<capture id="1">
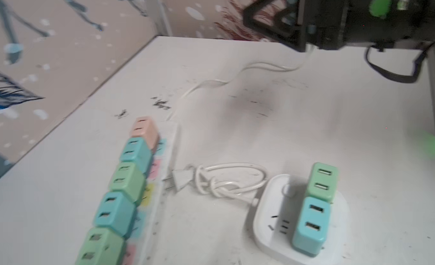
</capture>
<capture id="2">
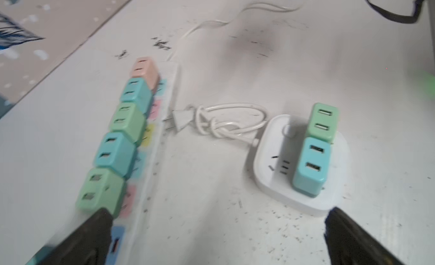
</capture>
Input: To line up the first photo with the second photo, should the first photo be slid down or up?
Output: up
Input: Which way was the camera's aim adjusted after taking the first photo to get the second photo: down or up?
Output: down
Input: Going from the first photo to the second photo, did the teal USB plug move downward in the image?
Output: no
